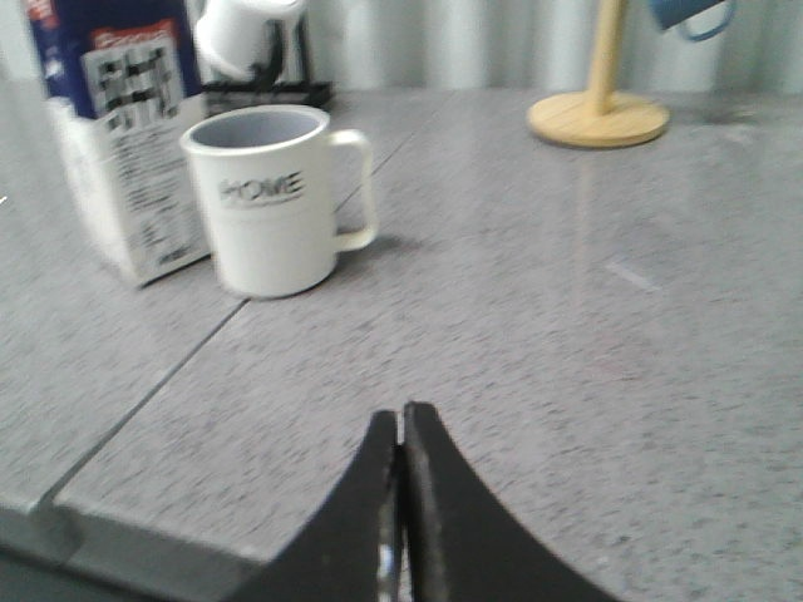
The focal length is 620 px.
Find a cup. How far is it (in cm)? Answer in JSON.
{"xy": [257, 162], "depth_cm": 33.4}
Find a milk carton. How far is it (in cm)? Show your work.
Location: (116, 57)
Edges: (60, 147), (203, 115)
Size in the image = √((203 - 60)² + (147 - 115)²) = 147 px
Real size ≈ 8.9 cm
Depth = focal length · real size / size in the image = 620 · 8.9 / 147 = 37.5 cm
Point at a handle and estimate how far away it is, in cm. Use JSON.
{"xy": [349, 241], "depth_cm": 41.1}
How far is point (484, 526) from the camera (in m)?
0.074
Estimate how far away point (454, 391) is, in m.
0.299
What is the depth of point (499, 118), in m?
0.650
